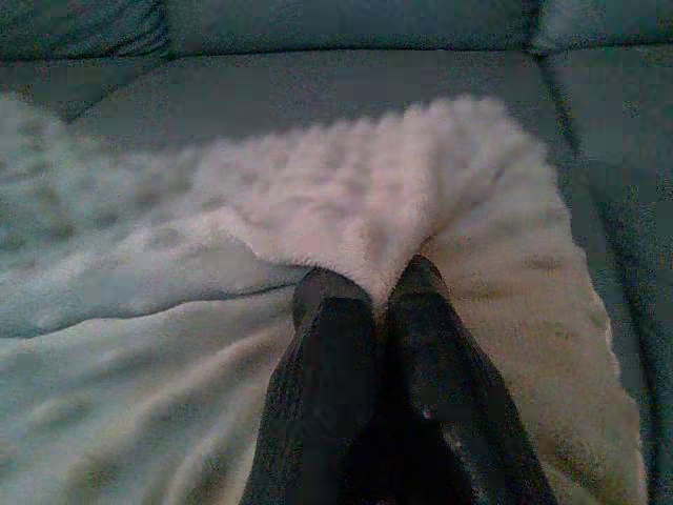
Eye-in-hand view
In this image, the depth of point [110, 49] is roughly 63.9 cm.
Relative to the camera, point [587, 357] sits at a depth of 9.4 cm.
Point [477, 264] sits 11.4 cm from the camera.
By my estimate, point [5, 362] is 9.6 cm from the camera.
Between point [129, 483] and point [142, 269], the more distant from the lens is point [142, 269].
From where the picture was taken, point [467, 368] is about 6.2 cm away.
